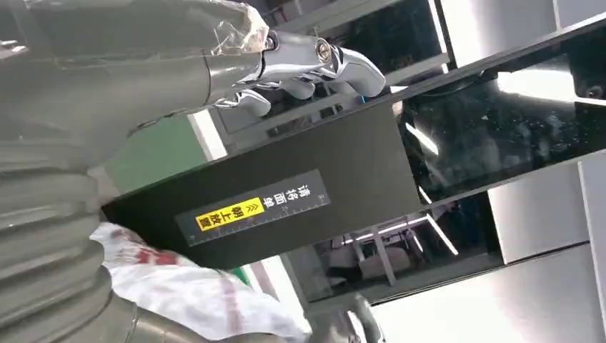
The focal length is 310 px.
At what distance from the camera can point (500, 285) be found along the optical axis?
2.49 m

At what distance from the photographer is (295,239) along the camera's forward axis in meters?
0.41

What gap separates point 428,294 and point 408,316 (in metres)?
0.26

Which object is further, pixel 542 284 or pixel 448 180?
pixel 542 284

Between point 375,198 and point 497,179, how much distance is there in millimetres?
148

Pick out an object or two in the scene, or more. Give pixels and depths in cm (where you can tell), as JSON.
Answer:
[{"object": "parcel", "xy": [192, 296]}, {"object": "black column", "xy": [286, 192], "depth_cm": 38.5}]

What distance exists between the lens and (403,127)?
356mm

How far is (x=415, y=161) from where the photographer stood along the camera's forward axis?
1.205 feet

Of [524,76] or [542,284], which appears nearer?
[524,76]

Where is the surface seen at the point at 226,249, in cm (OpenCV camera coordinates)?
(-11.1, 10.4, 41.6)

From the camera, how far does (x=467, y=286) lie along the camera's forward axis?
250.2 cm

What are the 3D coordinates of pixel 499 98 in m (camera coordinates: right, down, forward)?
(0.216, -0.084, 0.342)

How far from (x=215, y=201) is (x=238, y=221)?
0.04 m

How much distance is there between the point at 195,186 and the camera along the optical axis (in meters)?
0.39

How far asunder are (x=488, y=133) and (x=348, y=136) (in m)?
0.16

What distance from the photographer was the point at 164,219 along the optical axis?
40.9cm

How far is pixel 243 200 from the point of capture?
0.39 meters
